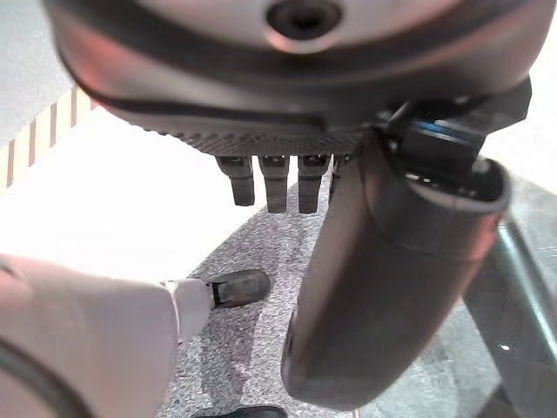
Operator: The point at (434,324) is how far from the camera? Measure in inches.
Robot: It's about 2.8 in away.
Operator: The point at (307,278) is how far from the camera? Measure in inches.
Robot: It's about 3.6 in away.
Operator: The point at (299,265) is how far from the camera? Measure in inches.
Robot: It's about 22.4 in away.
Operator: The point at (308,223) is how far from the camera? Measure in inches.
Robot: It's about 23.0 in away.
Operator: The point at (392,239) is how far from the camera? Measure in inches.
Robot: It's about 2.4 in away.
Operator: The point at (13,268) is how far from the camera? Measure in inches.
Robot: It's about 5.4 in away.
